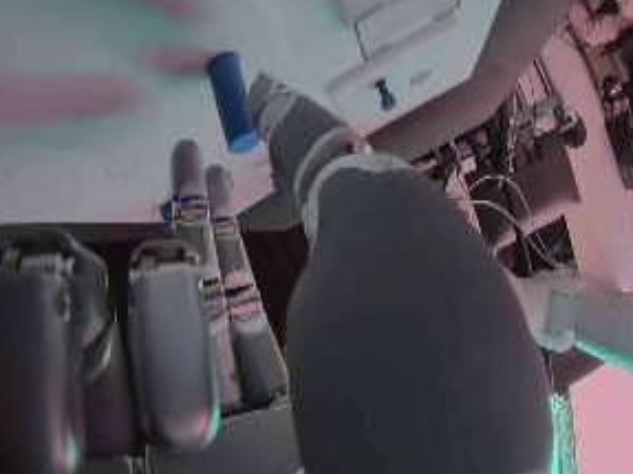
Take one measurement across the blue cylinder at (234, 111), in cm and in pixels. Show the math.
True size: about 4.1 cm
Opposite edges: (220, 53), (244, 150)
Size in the image = sqrt((244 - 220)^2 + (150 - 53)^2) = 100 px
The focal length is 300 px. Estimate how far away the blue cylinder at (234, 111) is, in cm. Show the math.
Distance = focal length * true size / size in the image = 300 * 4.1 / 100 = 12.3 cm
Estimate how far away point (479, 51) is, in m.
0.265
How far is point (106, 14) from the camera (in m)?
0.089
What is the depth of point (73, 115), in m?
0.124
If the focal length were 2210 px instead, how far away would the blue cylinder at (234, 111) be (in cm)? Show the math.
Distance = focal length * true size / size in the image = 2210 * 4.1 / 100 = 90.6 cm
